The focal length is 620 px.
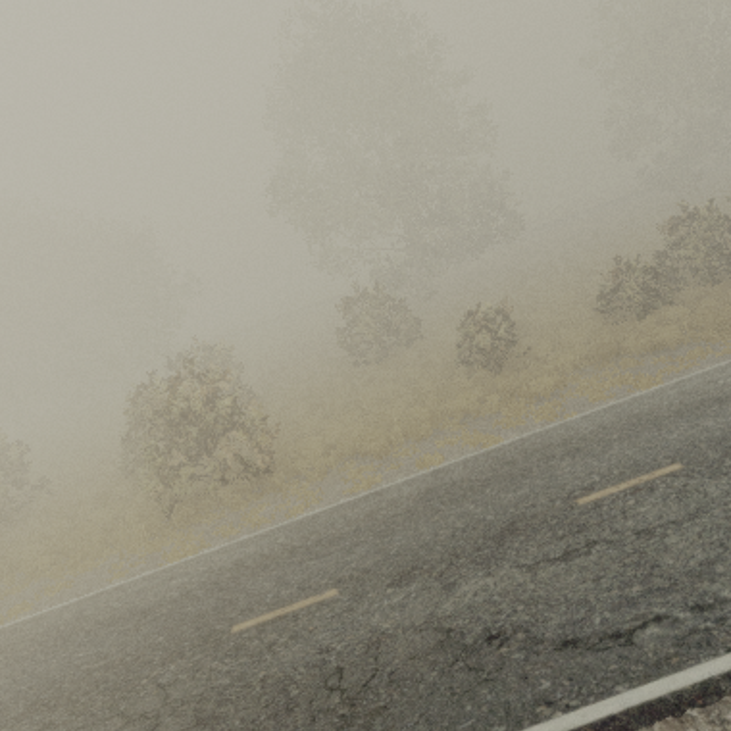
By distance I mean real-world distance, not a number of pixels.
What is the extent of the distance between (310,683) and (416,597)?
192 cm

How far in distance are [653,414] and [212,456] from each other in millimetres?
10762

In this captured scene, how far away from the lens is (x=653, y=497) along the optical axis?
380 inches

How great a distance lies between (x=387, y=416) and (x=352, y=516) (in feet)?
17.1

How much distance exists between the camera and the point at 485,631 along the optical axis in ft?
26.3

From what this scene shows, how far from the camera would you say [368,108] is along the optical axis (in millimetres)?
32814

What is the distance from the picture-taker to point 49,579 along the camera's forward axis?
1507 cm

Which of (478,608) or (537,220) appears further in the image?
(537,220)

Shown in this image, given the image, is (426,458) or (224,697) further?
(426,458)

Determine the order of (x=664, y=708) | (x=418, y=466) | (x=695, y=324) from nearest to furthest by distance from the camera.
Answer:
(x=664, y=708), (x=418, y=466), (x=695, y=324)

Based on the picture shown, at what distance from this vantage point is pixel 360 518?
12243 mm

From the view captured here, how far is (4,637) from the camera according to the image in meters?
12.3

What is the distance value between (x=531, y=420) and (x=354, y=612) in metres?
7.34

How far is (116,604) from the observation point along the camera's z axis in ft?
39.5

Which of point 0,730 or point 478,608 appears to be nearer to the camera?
point 478,608

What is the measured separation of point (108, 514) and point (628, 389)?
1433 centimetres

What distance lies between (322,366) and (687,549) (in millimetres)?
20841

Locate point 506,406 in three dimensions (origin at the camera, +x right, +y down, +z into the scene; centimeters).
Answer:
(357, 104, 1610)

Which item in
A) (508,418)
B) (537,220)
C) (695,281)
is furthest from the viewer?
(537,220)

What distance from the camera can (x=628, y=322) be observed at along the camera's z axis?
18402mm

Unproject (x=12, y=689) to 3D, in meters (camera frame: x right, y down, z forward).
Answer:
(-5.93, 5.41, 10.15)
